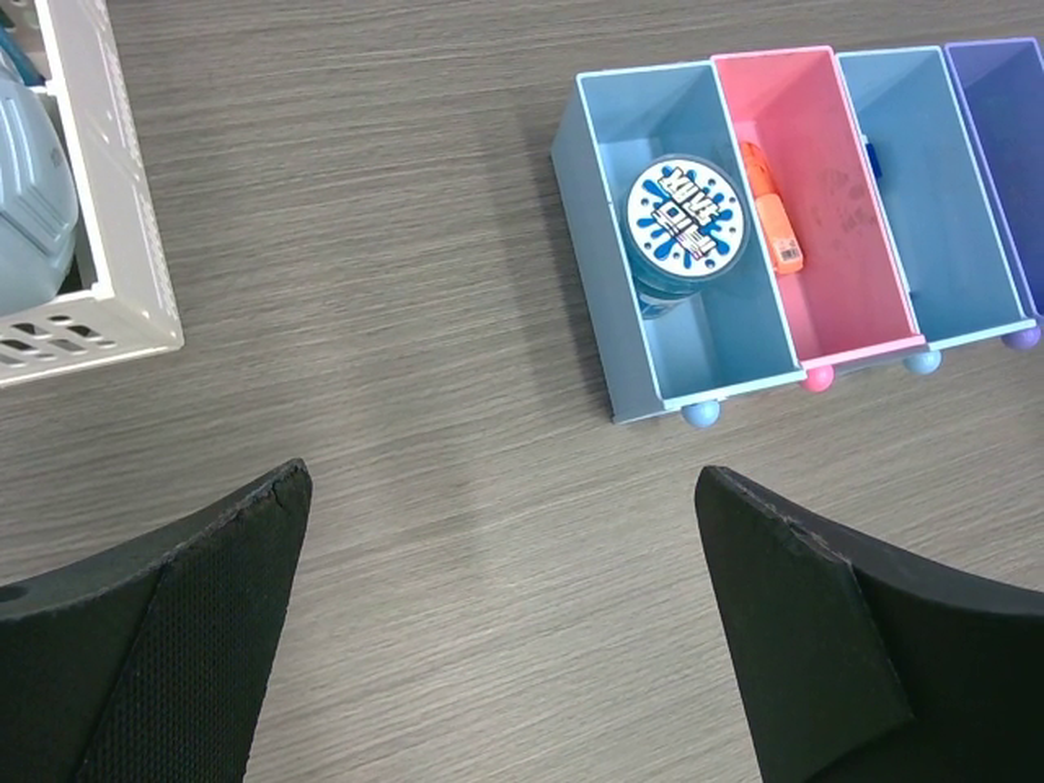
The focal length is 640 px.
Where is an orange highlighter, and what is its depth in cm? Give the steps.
Position in the image: (788, 260)
Edge pixels: (754, 144), (791, 272)
Size in pixels = sqrt((791 - 754)**2 + (272 - 144)**2) = 133 px
Physical size ~ 8.4 cm
Depth = focal length * physical size / size in pixels = 640 * 8.4 / 133 = 40.4 cm
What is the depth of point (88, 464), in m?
0.298
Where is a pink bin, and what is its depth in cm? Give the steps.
Position in the image: (845, 302)
Edge pixels: (776, 51), (864, 360)
Size in pixels = sqrt((864 - 776)**2 + (360 - 51)**2) = 321 px
Physical size ~ 16.9 cm
Depth = focal length * physical size / size in pixels = 640 * 16.9 / 321 = 33.7 cm
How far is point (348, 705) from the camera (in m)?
0.307
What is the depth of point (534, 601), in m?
0.334
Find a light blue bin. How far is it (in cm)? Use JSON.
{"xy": [904, 98], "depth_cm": 37.9}
